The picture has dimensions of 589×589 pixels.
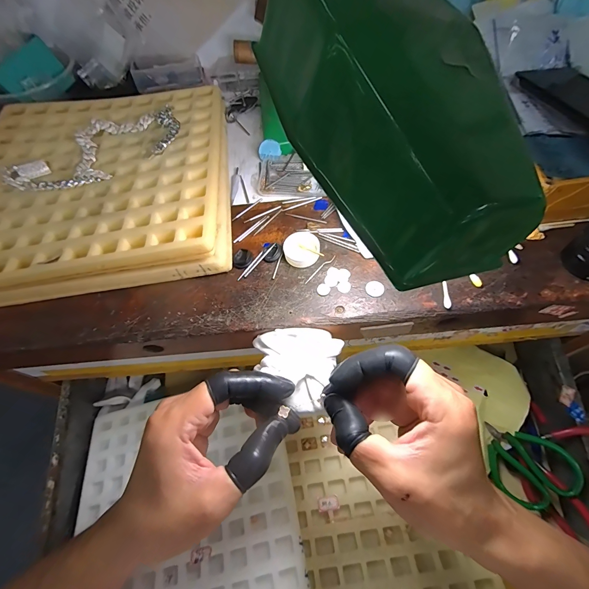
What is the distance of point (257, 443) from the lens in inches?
8.12

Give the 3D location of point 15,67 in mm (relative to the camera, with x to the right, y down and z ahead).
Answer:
(-320, -261, 353)

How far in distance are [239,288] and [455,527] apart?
0.725 feet

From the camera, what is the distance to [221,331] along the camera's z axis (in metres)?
0.257

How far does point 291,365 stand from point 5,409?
170.2cm

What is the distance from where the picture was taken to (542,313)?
0.851ft

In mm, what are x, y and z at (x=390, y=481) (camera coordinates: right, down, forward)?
(55, 107, 177)

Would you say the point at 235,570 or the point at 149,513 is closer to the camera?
the point at 149,513

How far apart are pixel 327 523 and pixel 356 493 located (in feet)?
0.147

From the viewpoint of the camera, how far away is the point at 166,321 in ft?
0.868

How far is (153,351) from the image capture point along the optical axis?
28.1 centimetres

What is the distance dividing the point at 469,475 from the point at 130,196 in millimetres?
344

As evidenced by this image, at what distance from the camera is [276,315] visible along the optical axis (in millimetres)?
258

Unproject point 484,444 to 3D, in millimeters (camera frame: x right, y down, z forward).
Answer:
(241, 190, 390)

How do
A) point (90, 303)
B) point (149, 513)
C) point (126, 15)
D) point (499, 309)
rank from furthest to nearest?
1. point (126, 15)
2. point (90, 303)
3. point (499, 309)
4. point (149, 513)

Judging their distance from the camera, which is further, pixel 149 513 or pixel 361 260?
pixel 361 260

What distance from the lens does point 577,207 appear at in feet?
0.852

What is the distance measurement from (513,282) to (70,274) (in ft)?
1.221

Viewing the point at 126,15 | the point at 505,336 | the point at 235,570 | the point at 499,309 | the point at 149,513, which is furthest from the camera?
the point at 126,15

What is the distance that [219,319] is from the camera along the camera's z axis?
0.261 metres

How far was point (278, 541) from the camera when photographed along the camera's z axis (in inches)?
12.50

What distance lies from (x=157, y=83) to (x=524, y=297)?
0.480 metres

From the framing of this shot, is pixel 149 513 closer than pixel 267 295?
Yes
